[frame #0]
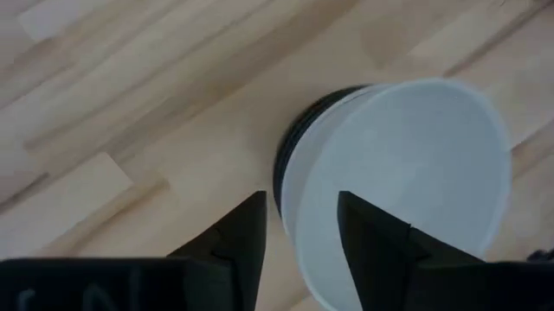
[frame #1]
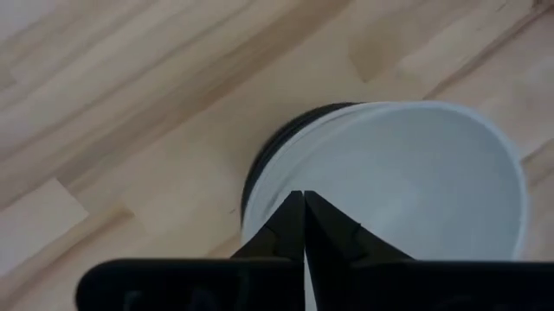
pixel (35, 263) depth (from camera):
233 mm
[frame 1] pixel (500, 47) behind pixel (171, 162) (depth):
56 mm
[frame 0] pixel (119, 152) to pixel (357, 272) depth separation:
172 mm
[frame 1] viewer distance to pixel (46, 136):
217 mm
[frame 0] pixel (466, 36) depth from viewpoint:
314 mm
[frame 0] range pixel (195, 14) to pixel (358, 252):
247 mm
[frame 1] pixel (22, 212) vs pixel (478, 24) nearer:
Pixel (22, 212)
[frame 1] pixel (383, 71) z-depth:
272 mm
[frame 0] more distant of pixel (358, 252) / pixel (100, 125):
Pixel (100, 125)
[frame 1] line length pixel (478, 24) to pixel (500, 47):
40 mm
